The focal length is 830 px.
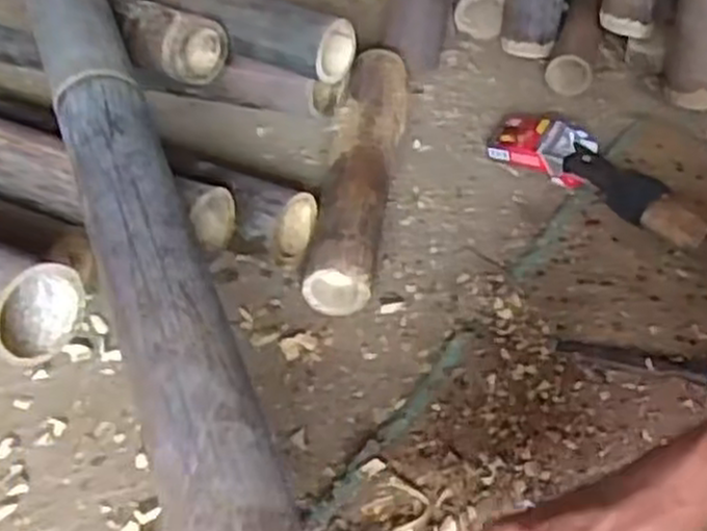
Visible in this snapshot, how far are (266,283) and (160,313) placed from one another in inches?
8.89

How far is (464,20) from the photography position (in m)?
1.02

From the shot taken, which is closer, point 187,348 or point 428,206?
point 187,348

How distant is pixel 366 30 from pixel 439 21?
0.22 meters

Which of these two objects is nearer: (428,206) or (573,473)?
(573,473)

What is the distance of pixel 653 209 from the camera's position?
735mm

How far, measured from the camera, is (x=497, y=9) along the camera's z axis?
997 mm

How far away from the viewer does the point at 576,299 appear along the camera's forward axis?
0.71 meters

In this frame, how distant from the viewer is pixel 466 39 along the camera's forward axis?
1.01m

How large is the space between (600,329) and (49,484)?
42.8cm

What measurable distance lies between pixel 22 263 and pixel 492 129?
1.632 ft

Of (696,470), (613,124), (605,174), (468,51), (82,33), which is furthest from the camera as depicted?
(468,51)

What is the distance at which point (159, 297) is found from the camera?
546mm

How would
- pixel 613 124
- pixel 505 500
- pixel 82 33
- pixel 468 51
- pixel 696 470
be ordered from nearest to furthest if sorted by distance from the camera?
pixel 696 470, pixel 505 500, pixel 82 33, pixel 613 124, pixel 468 51

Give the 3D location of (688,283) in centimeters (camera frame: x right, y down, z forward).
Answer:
(30.0, 1.7, 70.7)

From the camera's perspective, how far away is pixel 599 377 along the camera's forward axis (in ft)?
2.12

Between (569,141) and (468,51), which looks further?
(468,51)

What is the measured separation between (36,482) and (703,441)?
0.47 m

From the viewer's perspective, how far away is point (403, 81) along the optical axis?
0.91m

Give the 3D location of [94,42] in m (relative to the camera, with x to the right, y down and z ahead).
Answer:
(-0.205, -0.183, 0.719)

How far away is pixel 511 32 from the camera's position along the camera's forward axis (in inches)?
38.14

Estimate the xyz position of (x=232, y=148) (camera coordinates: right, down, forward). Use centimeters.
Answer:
(-12.3, -12.6, 91.7)

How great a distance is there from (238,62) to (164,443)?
49.7 cm
